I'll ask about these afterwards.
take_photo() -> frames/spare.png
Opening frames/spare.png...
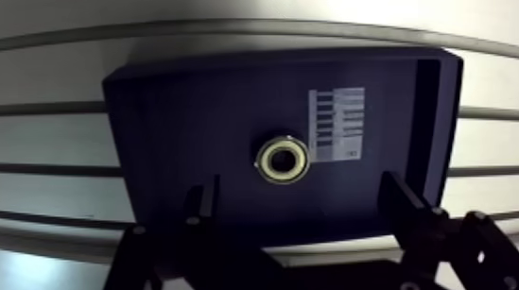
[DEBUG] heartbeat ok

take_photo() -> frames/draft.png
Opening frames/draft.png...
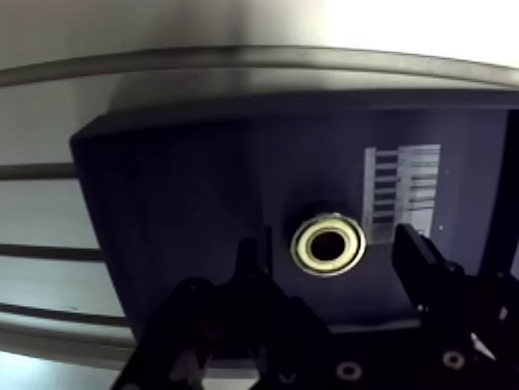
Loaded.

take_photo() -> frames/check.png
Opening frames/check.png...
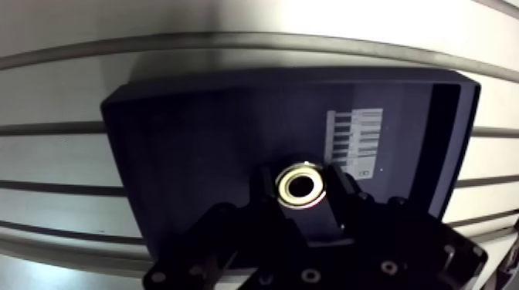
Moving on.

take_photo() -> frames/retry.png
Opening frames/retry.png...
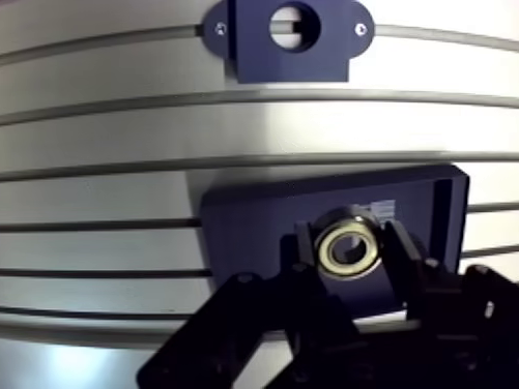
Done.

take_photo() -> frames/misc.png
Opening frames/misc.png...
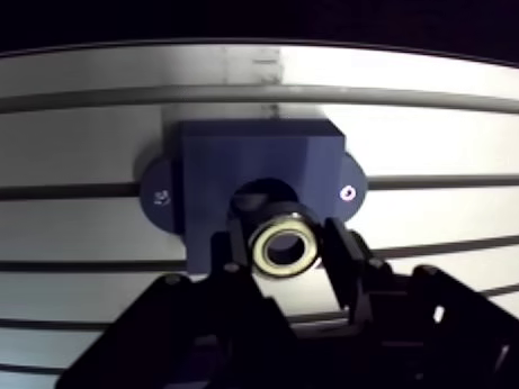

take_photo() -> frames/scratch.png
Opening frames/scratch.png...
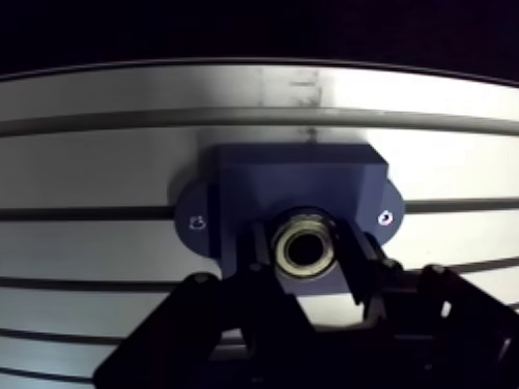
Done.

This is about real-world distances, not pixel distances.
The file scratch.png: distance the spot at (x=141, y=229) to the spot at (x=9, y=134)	8.7 centimetres
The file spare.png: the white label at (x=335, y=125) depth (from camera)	22.7 centimetres
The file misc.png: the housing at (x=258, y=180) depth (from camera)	19.9 centimetres
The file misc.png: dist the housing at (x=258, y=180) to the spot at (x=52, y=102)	10.9 centimetres
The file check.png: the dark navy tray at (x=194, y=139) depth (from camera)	16.9 centimetres
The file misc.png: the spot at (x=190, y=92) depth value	20.4 centimetres
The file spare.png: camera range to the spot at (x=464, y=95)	22.8 centimetres
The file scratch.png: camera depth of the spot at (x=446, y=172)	20.4 centimetres
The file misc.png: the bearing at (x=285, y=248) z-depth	18.6 centimetres
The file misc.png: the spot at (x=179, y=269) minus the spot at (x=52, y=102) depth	5.4 centimetres
